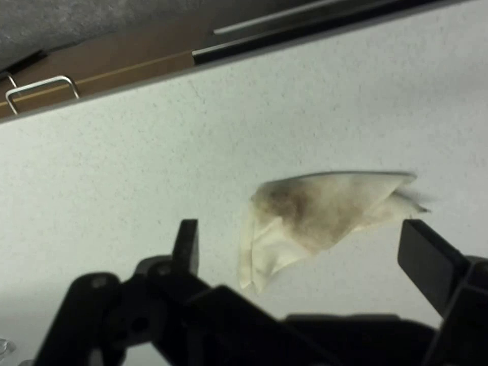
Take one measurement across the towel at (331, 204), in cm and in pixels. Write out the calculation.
Actual span ≈ 22.2 cm
Edge pixels: (239, 248), (402, 171)
Span in pixels = √((402 - 239)² + (248 - 171)²) = 180 px
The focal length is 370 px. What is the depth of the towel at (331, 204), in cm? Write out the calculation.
Distance from the camera = focal length · actual span / span in pixels = 370 · 22.2 / 180 = 45.6 cm
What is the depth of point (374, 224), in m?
0.422
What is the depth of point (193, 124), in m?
0.414
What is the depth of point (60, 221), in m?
0.507
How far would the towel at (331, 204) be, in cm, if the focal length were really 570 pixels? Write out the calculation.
Distance from the camera = focal length · actual span / span in pixels = 570 · 22.2 / 180 = 70.3 cm
